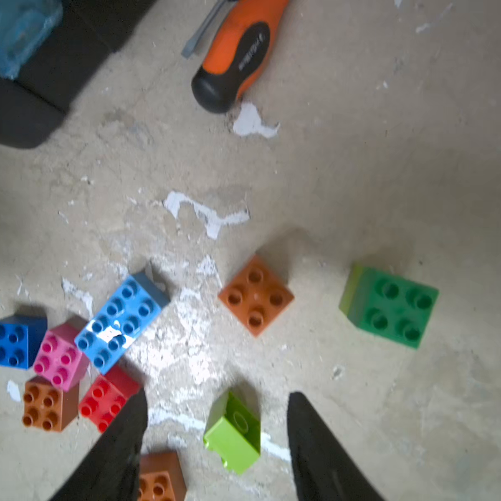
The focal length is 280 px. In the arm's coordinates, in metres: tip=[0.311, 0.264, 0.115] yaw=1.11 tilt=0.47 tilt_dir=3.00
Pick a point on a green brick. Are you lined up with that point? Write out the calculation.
Green brick: pixel (390, 305)
Where the gripper would land: (239, 322)
Offset right in the image: about 0.082 m
Offset up in the image: about 0.023 m
Image right, in the arm's axes = (cos(yaw), sin(yaw)) = (cos(1.11), sin(1.11)) = (0.445, 0.896)
Image up, in the arm's axes = (-sin(yaw), cos(yaw)) = (-0.896, 0.445)
Move = offset right * image right + offset up * image up = 0.082 * (0.445, 0.896) + 0.023 * (-0.896, 0.445) = (0.016, 0.084) m
New position = tip + move = (0.311, 0.264) + (0.016, 0.084) = (0.327, 0.348) m
Length of the move = sqrt(0.016^2 + 0.084^2) = 0.086 m
Lined up (within 0.02 m)? 0.086 >= 0.02, so no
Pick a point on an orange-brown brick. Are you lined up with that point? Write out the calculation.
Orange-brown brick: pixel (255, 294)
Where the gripper would land: (239, 322)
Offset right in the image: about 0.013 m
Offset up in the image: about 0.026 m
Image right, in the arm's axes = (cos(yaw), sin(yaw)) = (cos(1.11), sin(1.11)) = (0.445, 0.896)
Image up, in the arm's axes = (-sin(yaw), cos(yaw)) = (-0.896, 0.445)
Move = offset right * image right + offset up * image up = 0.013 * (0.445, 0.896) + 0.026 * (-0.896, 0.445) = (-0.018, 0.023) m
New position = tip + move = (0.311, 0.264) + (-0.018, 0.023) = (0.293, 0.287) m
Length of the move = sqrt((-0.018)^2 + 0.023^2) = 0.029 m
Lined up (within 0.02 m)? 0.029 >= 0.02, so no
